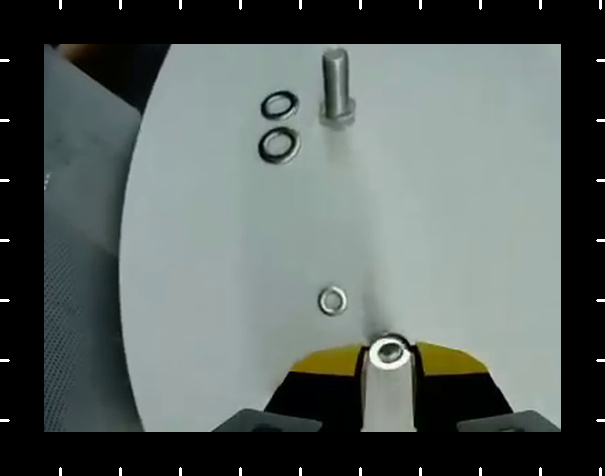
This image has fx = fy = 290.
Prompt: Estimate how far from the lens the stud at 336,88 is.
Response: 19.7cm.

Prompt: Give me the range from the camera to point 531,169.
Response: 19.0cm.

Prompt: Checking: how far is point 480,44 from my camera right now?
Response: 24.6cm.

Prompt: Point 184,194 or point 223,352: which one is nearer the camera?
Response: Point 223,352.

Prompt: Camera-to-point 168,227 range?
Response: 23.2cm.

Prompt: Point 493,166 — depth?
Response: 19.7cm.

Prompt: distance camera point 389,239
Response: 19.5cm.

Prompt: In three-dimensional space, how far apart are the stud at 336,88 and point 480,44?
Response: 22.5cm.

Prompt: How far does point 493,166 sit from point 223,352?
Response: 25.6cm.

